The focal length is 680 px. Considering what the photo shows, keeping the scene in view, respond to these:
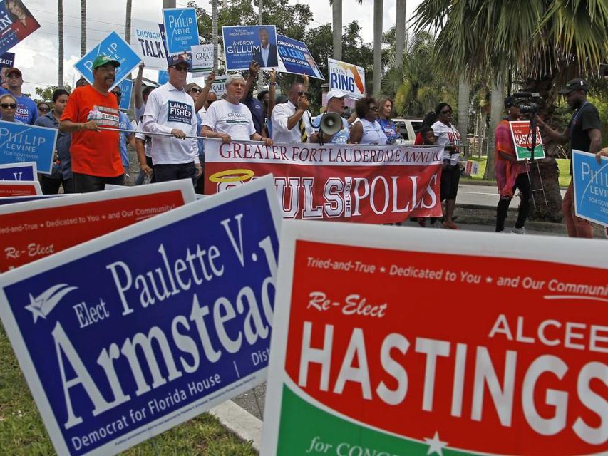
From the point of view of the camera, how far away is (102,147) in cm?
607

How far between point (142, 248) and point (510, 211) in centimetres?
969

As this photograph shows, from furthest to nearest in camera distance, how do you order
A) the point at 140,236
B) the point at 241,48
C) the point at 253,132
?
the point at 241,48 > the point at 253,132 > the point at 140,236

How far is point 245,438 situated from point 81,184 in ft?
11.9

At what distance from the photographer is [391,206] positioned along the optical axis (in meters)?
8.21

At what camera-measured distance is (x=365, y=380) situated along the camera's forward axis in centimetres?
157

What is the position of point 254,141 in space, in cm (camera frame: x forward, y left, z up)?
(704, 51, 90)

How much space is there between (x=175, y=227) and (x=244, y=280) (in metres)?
0.29

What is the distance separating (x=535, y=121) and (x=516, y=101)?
116cm

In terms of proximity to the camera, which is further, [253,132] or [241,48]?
[241,48]

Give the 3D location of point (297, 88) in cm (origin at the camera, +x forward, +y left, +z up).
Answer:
(785, 7, 161)

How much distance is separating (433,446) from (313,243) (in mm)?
530

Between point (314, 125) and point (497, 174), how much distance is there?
8.49 ft

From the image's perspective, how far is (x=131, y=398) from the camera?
204cm

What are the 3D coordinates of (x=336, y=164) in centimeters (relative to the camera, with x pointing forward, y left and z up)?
(772, -36, 72)

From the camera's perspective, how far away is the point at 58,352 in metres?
1.97

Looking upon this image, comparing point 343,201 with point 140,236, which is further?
point 343,201

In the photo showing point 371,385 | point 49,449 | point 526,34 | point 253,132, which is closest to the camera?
point 371,385

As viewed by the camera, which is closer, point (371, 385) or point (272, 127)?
point (371, 385)

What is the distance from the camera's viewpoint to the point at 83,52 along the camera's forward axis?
21.5 m

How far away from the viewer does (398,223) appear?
8901 millimetres

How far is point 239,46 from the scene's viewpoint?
11380 millimetres

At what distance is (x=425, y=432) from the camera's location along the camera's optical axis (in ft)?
4.97
